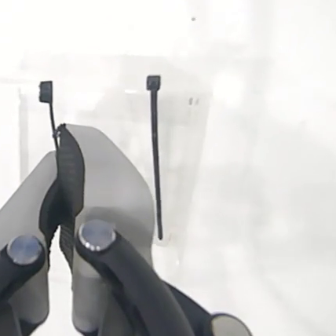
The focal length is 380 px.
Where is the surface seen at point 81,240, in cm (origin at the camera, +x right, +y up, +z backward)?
(-2.1, -1.7, -8.4)

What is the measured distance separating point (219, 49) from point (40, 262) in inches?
4.62

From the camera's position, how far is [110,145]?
0.360 feet

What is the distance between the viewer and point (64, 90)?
16.5 centimetres

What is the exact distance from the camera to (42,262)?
8.0 centimetres

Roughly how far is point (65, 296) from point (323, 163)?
0.152 m

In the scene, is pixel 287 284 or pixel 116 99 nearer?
pixel 116 99

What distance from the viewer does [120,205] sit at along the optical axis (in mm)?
97

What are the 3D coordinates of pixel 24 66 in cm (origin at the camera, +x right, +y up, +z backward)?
(-6.8, 5.1, -16.0)

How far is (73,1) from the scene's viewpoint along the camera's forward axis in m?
0.149

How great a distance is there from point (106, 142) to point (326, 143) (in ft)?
0.339

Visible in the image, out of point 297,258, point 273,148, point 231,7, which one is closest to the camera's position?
point 231,7

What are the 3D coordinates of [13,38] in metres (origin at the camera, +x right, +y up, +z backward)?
(-0.072, 0.063, -0.155)

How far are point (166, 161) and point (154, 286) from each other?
4.02 inches

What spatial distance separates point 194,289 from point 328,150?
0.308 feet

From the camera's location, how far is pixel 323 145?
173mm

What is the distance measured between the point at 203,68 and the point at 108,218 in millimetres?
92

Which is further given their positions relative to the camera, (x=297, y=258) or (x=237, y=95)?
(x=297, y=258)

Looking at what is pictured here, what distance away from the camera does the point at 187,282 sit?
20.3 cm

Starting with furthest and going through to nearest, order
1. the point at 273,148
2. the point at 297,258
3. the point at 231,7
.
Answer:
the point at 297,258
the point at 273,148
the point at 231,7

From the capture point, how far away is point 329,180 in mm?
179

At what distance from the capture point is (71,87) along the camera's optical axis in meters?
0.164
